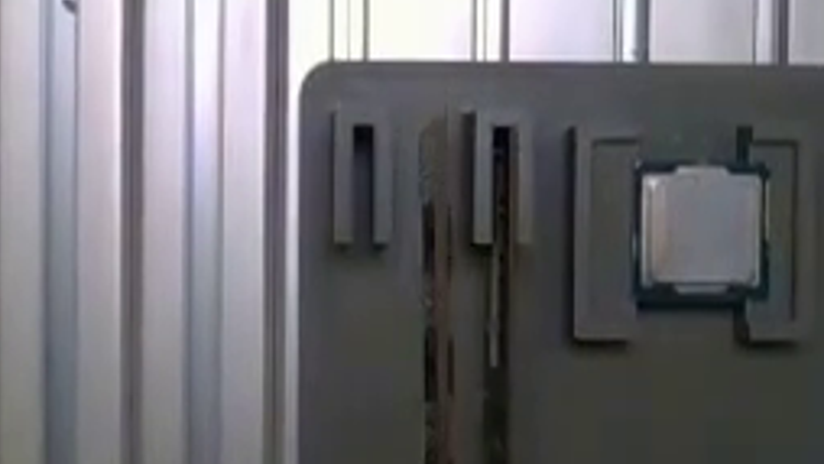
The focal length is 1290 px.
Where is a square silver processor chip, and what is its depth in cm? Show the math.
Pixel: (699, 212)
Opposite edges: (702, 167), (702, 296)
Size in pixels = 296 - 167 = 129 px
Real size ≈ 3.4 cm
Depth = focal length × real size / size in pixels = 1290 × 3.4 / 129 = 34.0 cm
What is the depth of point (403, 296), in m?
0.35
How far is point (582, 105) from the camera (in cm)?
34.6
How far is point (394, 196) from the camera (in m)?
0.34
